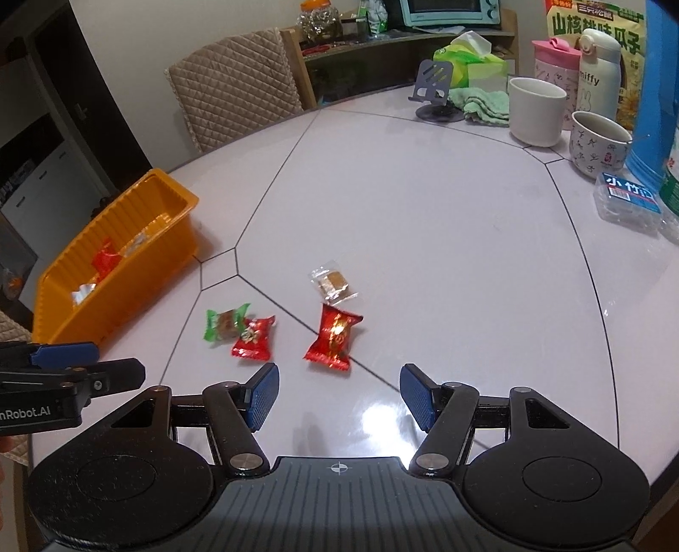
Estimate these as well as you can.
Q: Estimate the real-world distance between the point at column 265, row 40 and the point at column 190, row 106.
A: 36.2 centimetres
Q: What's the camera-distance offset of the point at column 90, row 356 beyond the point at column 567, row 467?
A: 13.2 centimetres
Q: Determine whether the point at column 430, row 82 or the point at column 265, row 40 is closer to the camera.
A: the point at column 430, row 82
